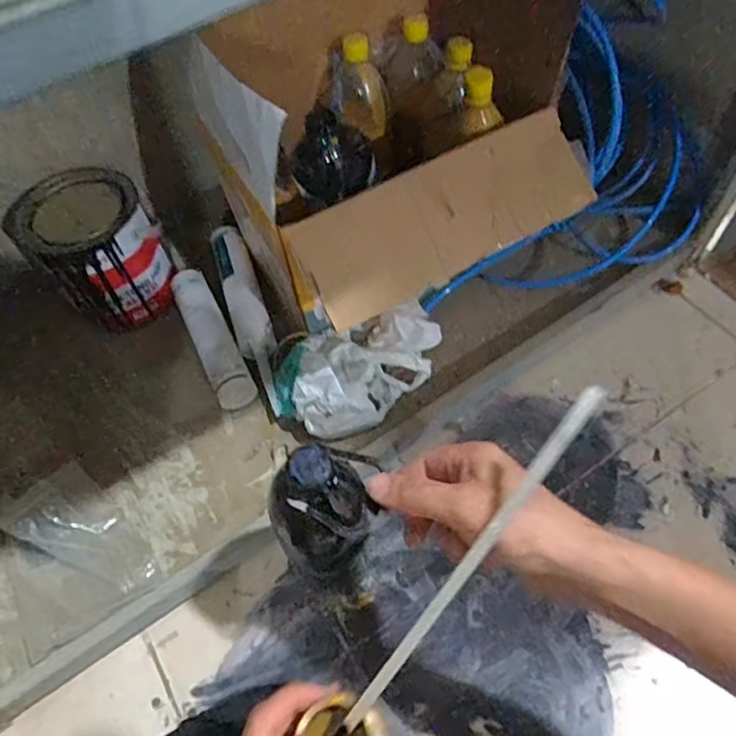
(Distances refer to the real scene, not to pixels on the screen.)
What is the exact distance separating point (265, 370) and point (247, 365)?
0.025 meters

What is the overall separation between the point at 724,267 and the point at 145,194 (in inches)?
33.23

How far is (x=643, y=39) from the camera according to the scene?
0.670 m

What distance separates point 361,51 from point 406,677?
0.720 m

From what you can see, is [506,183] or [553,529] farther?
[506,183]

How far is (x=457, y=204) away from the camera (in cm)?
61.3

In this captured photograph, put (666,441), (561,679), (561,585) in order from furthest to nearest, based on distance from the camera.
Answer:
1. (666,441)
2. (561,679)
3. (561,585)

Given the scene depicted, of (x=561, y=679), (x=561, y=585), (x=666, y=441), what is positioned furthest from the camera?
(x=666, y=441)

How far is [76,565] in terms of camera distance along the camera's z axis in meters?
0.627

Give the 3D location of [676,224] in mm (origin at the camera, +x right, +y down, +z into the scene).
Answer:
(420, -195, 783)

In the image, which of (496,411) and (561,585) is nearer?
(561,585)

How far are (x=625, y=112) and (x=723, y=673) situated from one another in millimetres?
653

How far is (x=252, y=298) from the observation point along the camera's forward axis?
0.785 m

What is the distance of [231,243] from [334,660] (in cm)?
55.2

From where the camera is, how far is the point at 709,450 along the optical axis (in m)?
0.702

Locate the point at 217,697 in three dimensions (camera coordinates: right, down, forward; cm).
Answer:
(-15.6, 34.2, 59.7)

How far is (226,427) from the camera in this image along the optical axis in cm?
72.0

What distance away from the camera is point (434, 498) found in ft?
1.135

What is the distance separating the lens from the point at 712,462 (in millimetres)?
694

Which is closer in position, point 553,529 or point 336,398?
point 553,529

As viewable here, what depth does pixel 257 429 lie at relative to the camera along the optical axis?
716 mm

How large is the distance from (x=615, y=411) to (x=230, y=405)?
0.488 meters

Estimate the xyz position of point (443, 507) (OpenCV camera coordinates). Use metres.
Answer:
(0.045, 0.083, 0.343)
